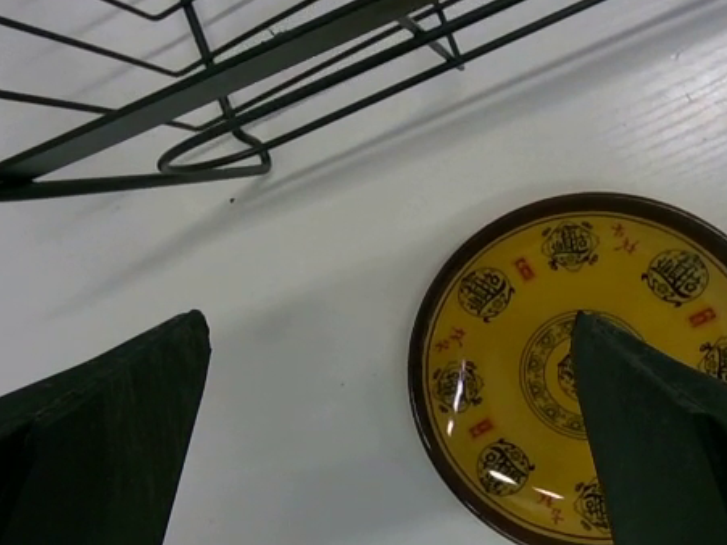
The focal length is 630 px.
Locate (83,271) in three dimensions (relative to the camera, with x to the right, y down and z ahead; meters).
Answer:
(-0.144, -0.001, 0.338)

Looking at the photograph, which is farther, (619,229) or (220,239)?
(220,239)

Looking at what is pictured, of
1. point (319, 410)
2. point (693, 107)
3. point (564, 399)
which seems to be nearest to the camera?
point (693, 107)

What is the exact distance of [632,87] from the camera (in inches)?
9.45

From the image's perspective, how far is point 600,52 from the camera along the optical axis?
0.242 meters

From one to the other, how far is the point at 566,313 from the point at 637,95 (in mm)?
92

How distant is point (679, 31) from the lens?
232mm

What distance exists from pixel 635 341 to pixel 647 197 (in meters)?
0.148

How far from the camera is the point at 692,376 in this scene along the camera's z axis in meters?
0.097

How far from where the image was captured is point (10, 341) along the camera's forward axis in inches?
14.16

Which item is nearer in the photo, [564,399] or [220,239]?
[564,399]

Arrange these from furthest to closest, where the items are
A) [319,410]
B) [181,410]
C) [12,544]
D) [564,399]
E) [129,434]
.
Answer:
[319,410] → [564,399] → [181,410] → [129,434] → [12,544]

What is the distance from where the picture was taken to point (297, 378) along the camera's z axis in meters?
0.304

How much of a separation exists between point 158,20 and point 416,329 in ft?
0.600

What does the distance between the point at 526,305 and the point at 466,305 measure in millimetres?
25

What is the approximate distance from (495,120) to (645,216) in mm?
73

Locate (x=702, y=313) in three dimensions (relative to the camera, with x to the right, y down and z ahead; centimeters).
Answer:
(13.3, 1.6, 23.8)

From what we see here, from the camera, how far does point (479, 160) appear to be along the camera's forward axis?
264 millimetres

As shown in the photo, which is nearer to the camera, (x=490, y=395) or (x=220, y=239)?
(x=490, y=395)

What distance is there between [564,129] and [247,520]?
0.787ft

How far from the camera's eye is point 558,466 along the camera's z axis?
26.5cm

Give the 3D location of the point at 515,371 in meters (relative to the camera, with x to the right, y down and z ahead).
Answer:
(0.065, 0.042, 0.267)

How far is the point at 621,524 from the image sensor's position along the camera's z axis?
113mm
